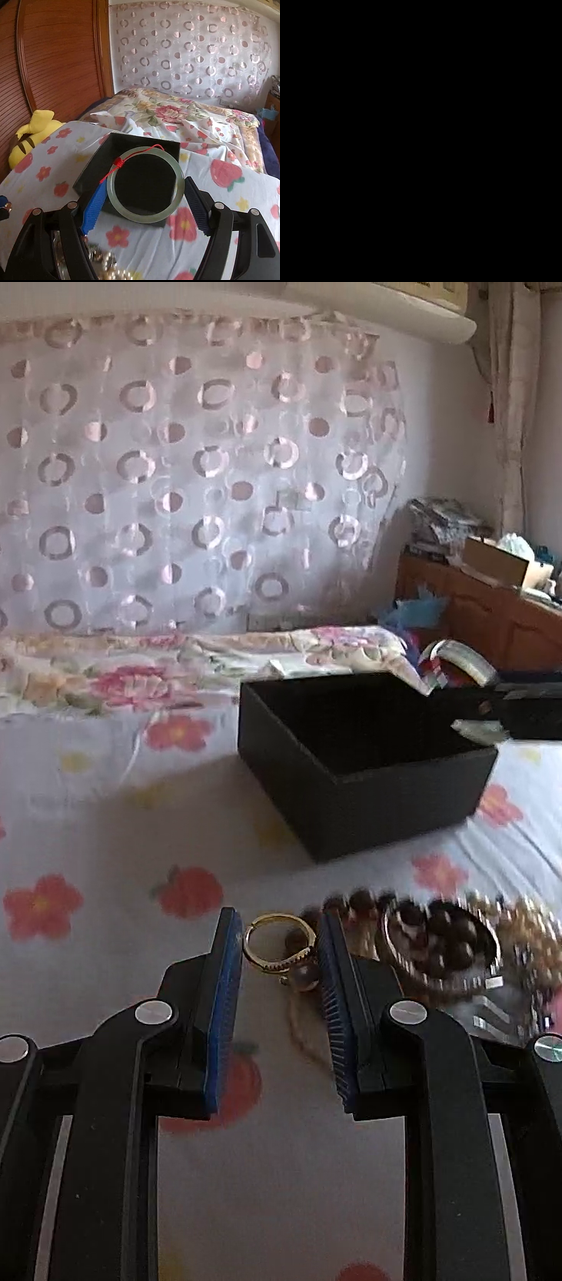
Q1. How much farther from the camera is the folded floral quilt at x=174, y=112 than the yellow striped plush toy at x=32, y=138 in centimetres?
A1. Around 47.9 centimeters deeper.

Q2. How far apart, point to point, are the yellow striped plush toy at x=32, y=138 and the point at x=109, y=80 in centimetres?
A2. ~181.0 centimeters

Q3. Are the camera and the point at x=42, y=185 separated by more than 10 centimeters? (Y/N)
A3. Y

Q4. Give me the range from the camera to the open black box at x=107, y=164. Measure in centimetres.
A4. I'd say 23.2 centimeters.

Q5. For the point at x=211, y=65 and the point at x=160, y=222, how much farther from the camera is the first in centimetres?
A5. 123.9 centimeters behind.

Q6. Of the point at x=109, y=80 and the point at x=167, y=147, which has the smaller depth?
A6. The point at x=167, y=147 sits closer.

